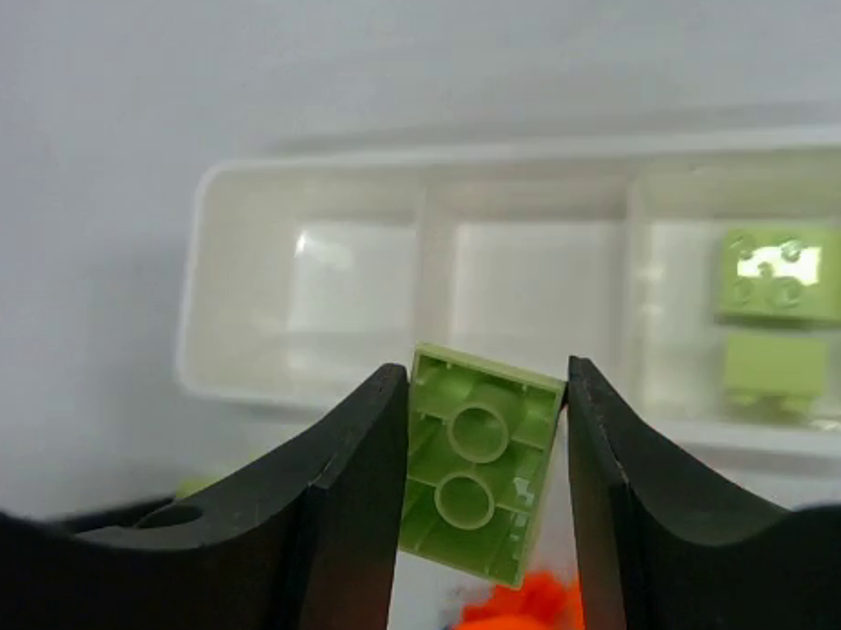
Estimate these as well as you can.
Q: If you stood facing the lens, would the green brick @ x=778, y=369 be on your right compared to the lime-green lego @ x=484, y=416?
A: no
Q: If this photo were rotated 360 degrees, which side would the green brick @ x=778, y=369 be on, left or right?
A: right
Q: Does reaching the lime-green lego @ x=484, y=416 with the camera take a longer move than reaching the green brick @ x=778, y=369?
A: no
